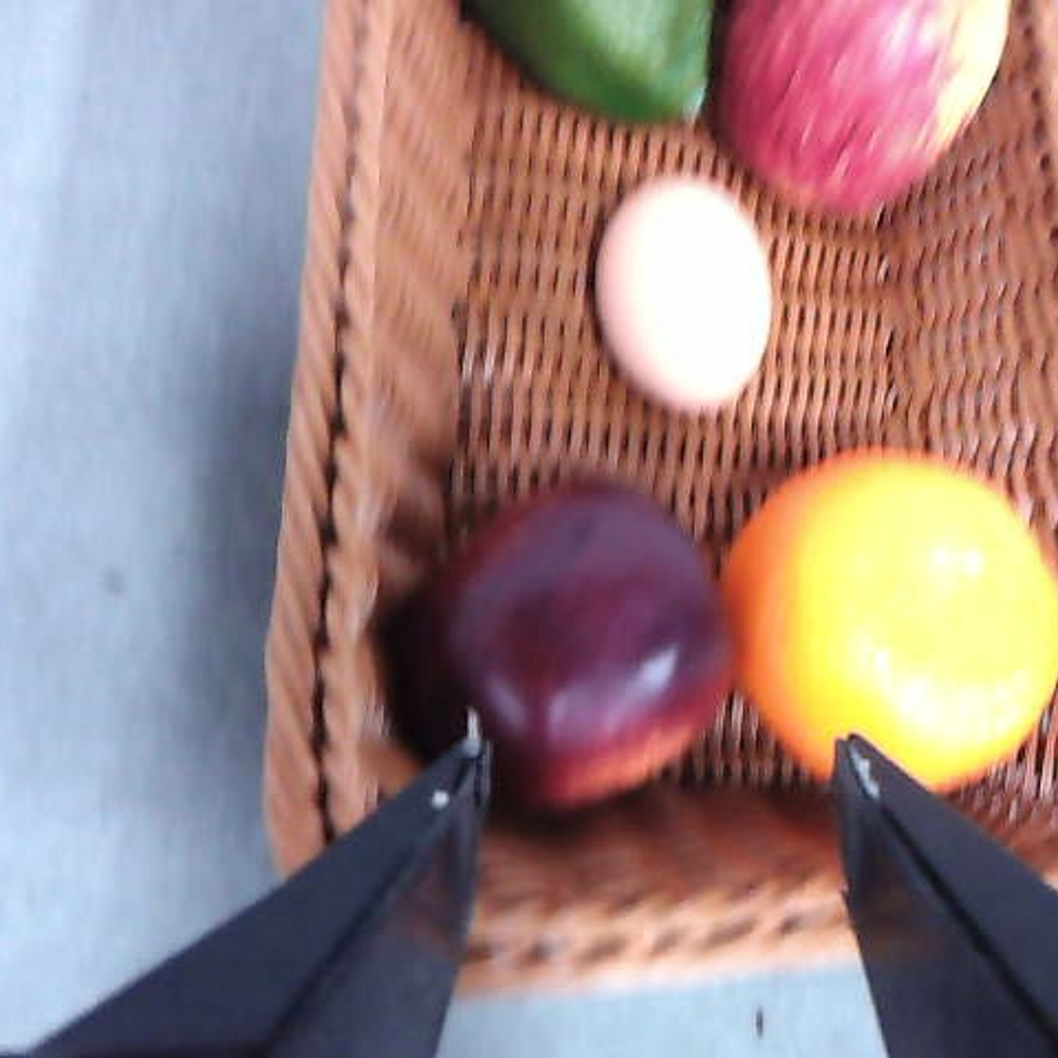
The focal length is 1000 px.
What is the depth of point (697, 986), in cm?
24.4
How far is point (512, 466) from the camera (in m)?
0.251
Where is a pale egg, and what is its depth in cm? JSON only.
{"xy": [686, 294], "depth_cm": 23.9}
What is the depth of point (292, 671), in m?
0.172
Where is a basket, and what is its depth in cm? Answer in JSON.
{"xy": [338, 554], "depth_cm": 17.9}
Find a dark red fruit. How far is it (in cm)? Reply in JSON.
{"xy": [580, 640], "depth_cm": 18.2}
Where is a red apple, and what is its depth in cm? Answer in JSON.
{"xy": [854, 91], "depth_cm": 24.8}
